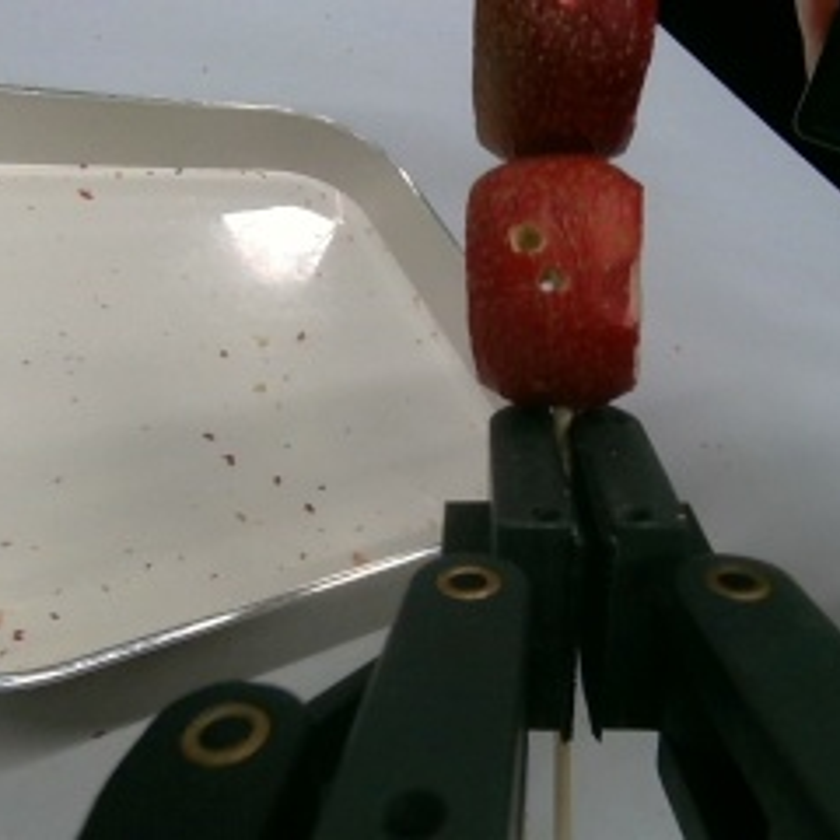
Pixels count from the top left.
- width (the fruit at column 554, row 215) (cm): 2.0
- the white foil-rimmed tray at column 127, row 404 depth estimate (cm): 16.0
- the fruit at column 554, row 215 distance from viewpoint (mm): 86
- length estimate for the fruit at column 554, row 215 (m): 0.029
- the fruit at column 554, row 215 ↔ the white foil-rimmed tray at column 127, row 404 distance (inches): 4.5
